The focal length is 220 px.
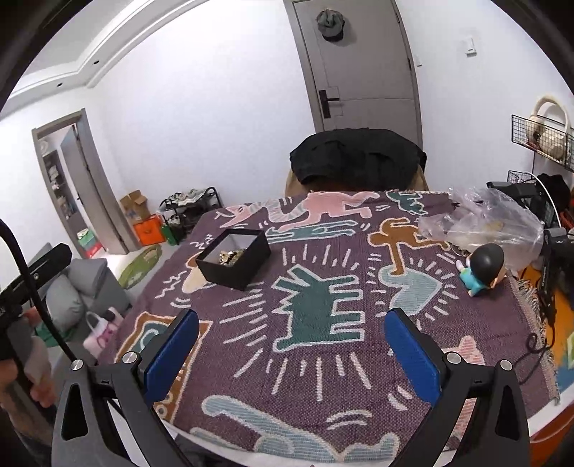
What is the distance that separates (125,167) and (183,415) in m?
2.785

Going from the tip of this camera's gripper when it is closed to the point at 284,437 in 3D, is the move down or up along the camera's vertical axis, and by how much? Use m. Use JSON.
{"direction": "down", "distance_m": 0.177}

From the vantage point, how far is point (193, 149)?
1.793m

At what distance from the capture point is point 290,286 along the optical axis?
0.383 meters

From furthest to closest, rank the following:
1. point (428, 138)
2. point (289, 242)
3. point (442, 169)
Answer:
point (428, 138), point (442, 169), point (289, 242)

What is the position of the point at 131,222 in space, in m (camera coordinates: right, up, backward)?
(-2.019, 0.319, -2.263)

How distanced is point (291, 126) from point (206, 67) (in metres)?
0.947

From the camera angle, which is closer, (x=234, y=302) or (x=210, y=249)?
(x=234, y=302)

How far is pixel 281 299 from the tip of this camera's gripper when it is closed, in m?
0.239

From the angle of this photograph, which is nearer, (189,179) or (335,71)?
(335,71)

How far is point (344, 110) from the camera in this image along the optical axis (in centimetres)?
144.0

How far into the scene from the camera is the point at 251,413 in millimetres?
211

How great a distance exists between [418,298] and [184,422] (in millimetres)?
386

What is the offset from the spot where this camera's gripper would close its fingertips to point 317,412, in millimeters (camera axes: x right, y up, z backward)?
(30, -153, -72)

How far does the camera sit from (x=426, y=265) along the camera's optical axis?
34.4 cm

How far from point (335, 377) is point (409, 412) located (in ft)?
0.346

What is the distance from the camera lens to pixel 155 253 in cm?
222.8

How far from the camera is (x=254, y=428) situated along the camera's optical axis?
19.4cm

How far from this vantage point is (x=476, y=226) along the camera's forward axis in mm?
279

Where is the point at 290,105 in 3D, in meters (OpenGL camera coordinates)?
(-0.002, 1.117, -1.481)

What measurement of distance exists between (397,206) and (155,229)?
2618mm

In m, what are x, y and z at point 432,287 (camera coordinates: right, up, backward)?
(0.230, -0.065, -0.302)

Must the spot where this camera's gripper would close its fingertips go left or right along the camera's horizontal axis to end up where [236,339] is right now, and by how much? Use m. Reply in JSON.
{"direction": "left", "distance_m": 0.083}

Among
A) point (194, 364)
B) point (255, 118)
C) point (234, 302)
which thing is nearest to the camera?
point (194, 364)

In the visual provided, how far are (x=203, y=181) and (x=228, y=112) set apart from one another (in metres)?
0.732

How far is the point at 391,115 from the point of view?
4.556 ft
